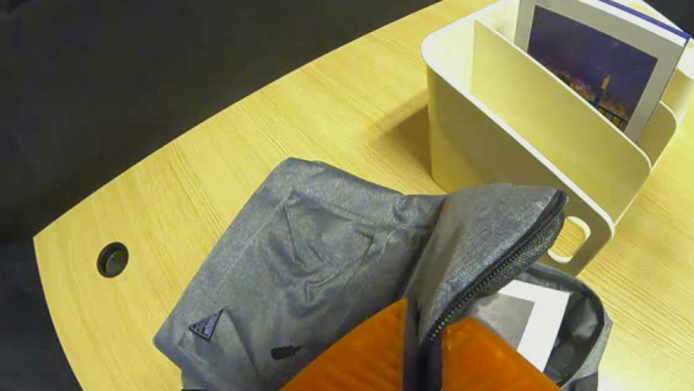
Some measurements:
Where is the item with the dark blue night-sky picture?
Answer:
It is standing in the cream-coloured divided holder.
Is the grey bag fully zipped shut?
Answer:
No, the bag is open and something white shows inside it.
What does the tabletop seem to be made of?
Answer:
It seems to be made of light-coloured wood or a wood-look laminate.
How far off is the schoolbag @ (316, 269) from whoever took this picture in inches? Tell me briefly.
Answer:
Depth: 16 inches.
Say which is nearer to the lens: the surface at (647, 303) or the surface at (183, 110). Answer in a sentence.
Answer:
The surface at (647, 303) is closer to the camera.
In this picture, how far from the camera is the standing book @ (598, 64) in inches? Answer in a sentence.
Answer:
The standing book @ (598, 64) sits about 12 inches away.
